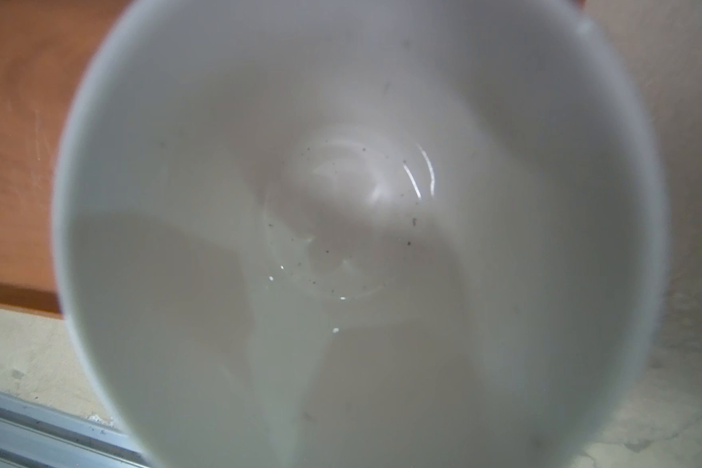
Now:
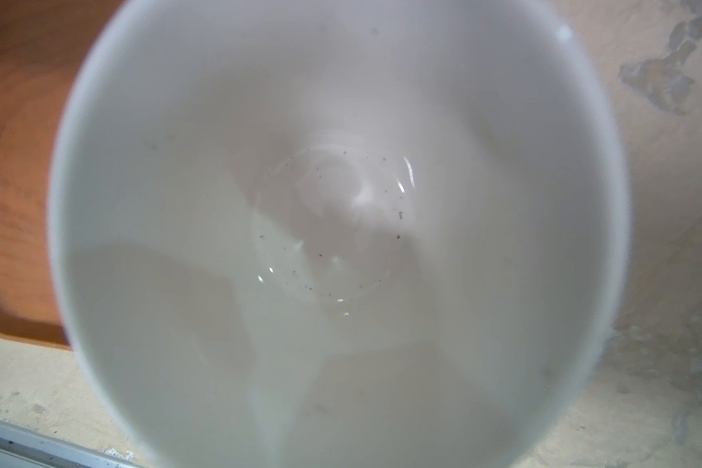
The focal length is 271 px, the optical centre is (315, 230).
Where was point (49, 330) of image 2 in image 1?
[17, 294]
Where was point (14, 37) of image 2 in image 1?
out of view
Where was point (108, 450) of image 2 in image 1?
[92, 416]
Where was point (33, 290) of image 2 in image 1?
out of view
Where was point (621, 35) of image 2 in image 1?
out of view
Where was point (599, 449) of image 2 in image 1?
[620, 427]
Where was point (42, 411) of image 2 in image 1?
[21, 377]
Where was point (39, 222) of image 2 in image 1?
out of view
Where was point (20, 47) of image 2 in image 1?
out of view
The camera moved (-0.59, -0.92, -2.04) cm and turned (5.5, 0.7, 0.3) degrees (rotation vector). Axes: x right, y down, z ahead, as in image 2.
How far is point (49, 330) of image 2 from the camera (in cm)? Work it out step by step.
Same point in image 1: (17, 294)
Lens distortion: small
With the camera's turn undone = (17, 294) rotated by (-5.5, -0.7, -0.3) degrees = (1, 325)
Parallax in x = 1 − 49 = -48 px
Pixels from centre = 1 − 315 = -314 px
Depth = (focal length × move right − pixels from centre × move ahead) ÷ parallax = (271 × (-0.59) − (-314) × (-2.04)) ÷ (-48) = (-159.89 − 640.56) ÷ (-48) = -800.45 ÷ (-48) = 16.7 cm
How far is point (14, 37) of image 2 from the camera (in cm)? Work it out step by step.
Same point in image 1: out of view, so can't triangulate
Depth ≈ 16.4 cm
